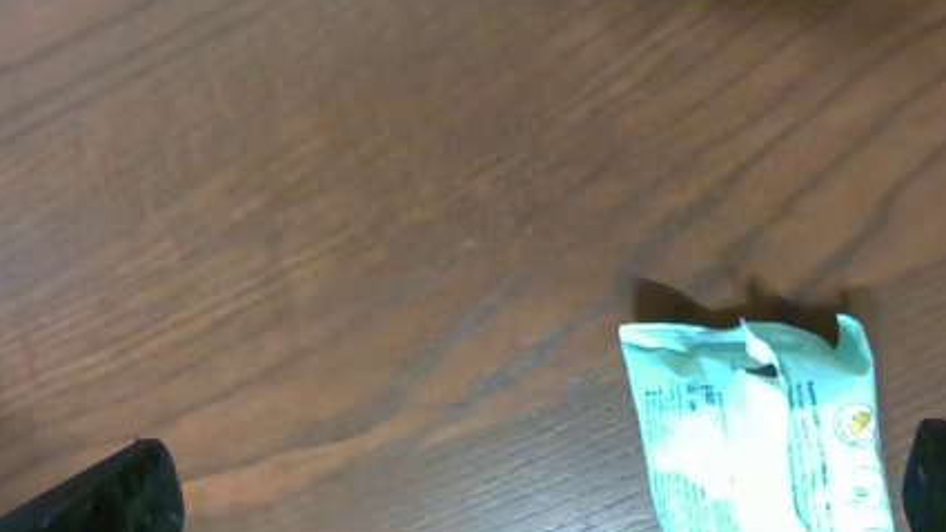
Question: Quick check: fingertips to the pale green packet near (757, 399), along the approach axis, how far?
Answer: 106 mm along the approach axis.

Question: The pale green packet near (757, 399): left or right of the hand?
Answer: Right, judging by the image.

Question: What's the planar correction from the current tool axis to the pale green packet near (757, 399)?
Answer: Move the gripper 70 mm right and 66 mm down.

